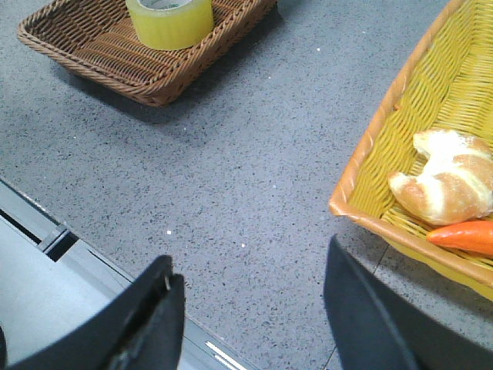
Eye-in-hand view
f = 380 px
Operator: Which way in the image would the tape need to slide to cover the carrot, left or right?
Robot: right
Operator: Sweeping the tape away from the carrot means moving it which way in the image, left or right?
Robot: left
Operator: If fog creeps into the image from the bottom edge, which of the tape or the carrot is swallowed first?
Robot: the carrot
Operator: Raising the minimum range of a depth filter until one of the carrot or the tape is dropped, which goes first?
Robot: the carrot
